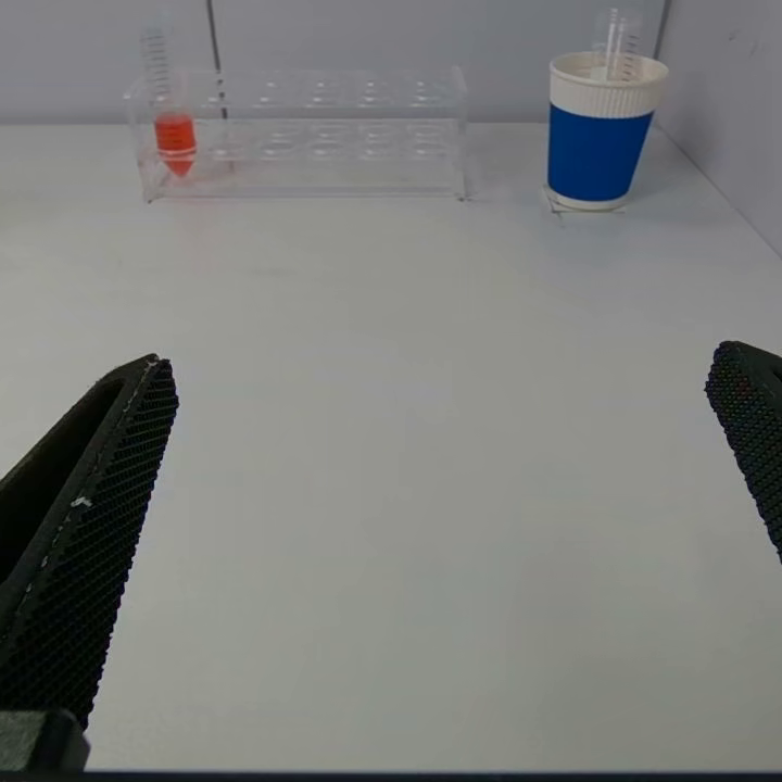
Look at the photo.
Query: What depth does the camera see the cup seen at (602,106) at? No need to be exact. Spell it out.
Result: forty-five centimetres
Query: Is the breadth of the cup seen at (602,106) smaller than 4 centimetres? Answer yes or no.
Result: no
Query: Tell me the actual length of the cup seen at (602,106). No need to be exact. Spell it out.
Result: nine centimetres
